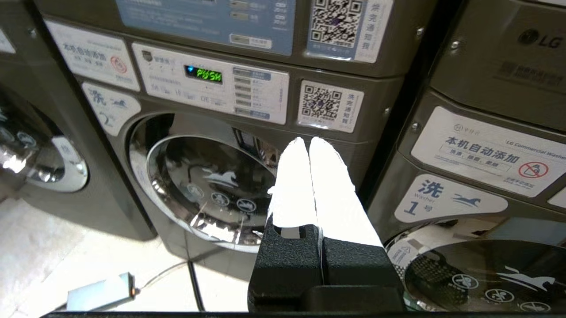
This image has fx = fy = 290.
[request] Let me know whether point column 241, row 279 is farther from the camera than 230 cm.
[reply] No
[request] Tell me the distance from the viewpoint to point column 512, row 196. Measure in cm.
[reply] Point column 512, row 196 sits about 45.3 cm away.
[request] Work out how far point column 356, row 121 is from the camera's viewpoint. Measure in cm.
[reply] That's 48.5 cm.
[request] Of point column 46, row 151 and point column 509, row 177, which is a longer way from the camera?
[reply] Point column 46, row 151, it's more distant.
